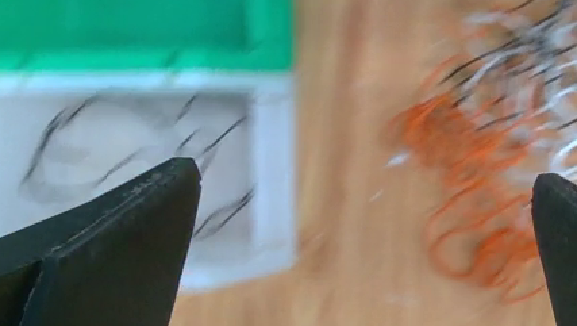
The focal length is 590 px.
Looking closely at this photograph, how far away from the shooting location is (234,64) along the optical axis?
1.088 ft

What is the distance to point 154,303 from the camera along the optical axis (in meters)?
0.132

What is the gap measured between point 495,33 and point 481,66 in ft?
0.076

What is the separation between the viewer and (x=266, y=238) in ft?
1.180

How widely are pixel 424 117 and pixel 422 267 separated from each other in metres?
0.098

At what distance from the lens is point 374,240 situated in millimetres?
388

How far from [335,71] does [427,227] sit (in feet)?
0.391

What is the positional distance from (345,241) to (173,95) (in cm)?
15.0

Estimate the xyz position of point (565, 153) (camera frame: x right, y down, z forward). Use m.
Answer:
(0.176, -0.005, 0.352)

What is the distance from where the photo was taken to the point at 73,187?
1.381ft

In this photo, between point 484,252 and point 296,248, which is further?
point 296,248

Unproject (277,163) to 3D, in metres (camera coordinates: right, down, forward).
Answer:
(-0.005, -0.001, 0.359)

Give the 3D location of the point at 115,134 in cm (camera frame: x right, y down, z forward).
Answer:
(-11.8, -2.1, 42.1)

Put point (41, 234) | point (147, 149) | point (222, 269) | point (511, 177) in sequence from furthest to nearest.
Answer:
point (147, 149) → point (511, 177) → point (222, 269) → point (41, 234)

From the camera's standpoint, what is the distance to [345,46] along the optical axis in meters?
0.380

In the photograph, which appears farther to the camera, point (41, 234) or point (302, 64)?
point (302, 64)

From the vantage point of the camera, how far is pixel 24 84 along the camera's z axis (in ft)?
1.146

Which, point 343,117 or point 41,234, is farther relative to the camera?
point 343,117

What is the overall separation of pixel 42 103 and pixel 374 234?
0.748 feet

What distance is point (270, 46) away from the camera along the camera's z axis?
347 mm

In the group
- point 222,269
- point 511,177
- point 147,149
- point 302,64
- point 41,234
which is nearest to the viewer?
point 41,234

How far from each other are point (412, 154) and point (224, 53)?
0.137 metres

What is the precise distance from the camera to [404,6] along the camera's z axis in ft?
1.205
